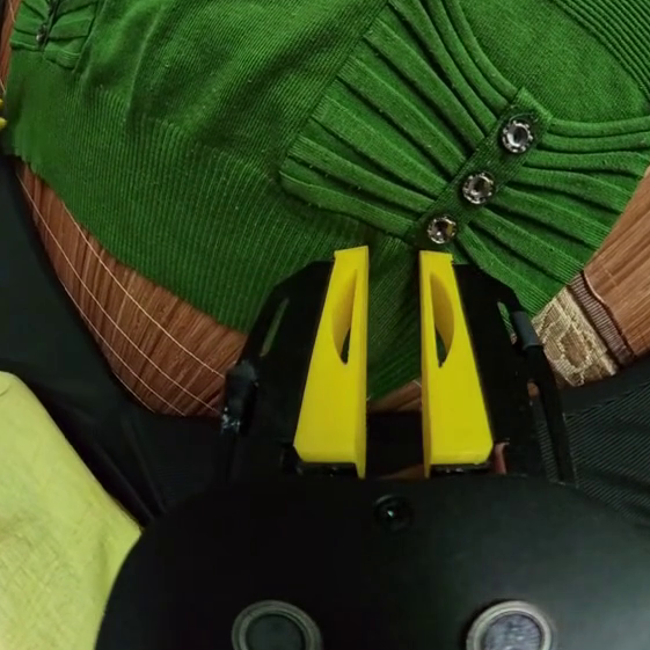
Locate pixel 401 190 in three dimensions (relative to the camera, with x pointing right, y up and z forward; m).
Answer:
(0.036, 0.065, 0.145)

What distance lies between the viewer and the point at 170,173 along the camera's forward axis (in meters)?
0.177

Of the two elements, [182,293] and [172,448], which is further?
[172,448]

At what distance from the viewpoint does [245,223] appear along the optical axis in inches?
7.22

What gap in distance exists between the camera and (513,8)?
0.279ft

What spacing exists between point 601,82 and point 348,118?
13.6cm

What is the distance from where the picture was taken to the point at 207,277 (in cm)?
21.6

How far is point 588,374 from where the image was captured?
0.186 meters

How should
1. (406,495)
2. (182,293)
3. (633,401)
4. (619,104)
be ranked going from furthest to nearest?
(182,293), (633,401), (619,104), (406,495)

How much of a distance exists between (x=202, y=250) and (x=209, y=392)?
0.153m

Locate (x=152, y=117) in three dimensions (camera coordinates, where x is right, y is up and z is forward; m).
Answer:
(-0.112, 0.116, 0.159)

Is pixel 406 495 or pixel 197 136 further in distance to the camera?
pixel 197 136

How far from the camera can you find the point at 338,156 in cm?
14.4

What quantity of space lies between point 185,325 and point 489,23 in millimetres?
286

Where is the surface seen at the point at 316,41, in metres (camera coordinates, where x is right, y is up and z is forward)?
(-0.012, 0.135, 0.119)

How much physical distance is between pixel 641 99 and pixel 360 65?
154 millimetres

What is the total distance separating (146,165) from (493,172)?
0.206 m

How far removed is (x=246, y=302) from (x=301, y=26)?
168 mm

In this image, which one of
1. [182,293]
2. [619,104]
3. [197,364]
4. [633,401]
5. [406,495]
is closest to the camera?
[406,495]

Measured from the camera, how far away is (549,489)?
0.148 ft

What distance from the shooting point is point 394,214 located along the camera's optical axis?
6.10 inches

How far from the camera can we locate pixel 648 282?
0.445 feet
